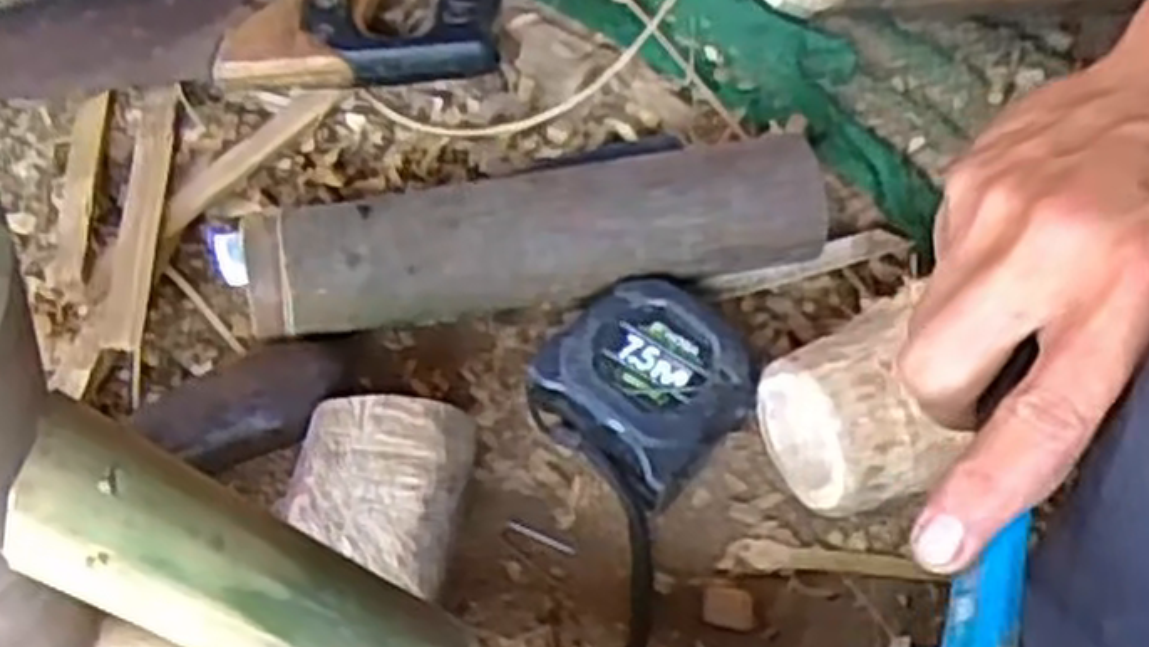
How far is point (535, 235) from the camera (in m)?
0.559
